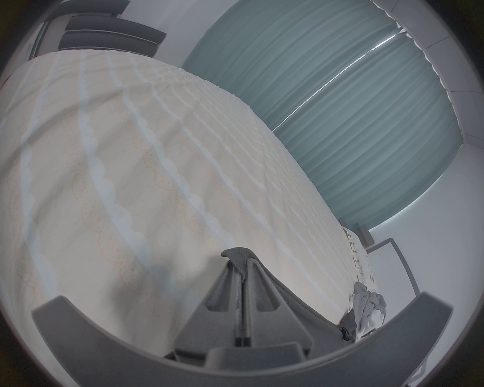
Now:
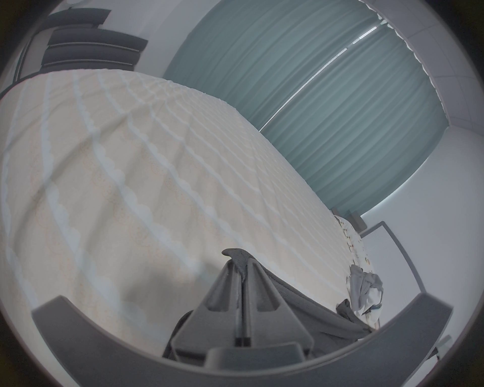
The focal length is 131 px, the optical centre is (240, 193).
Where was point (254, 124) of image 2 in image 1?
[267, 124]
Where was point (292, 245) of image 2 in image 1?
[297, 256]
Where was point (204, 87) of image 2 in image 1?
[220, 84]
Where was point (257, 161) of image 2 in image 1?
[265, 157]
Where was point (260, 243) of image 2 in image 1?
[257, 250]
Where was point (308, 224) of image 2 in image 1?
[316, 233]
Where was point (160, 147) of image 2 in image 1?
[152, 122]
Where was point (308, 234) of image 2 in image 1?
[316, 244]
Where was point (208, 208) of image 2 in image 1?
[194, 198]
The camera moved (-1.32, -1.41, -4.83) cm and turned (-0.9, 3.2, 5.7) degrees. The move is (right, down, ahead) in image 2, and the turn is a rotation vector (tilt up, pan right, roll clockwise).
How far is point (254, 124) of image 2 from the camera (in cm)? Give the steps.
Match in image 1: (267, 124)
Lens distortion: too large to triangulate
Estimated depth ≈ 133.1 cm
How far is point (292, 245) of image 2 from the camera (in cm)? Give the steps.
Match in image 1: (297, 256)
Lens distortion: too large to triangulate
Estimated depth ≈ 28.7 cm
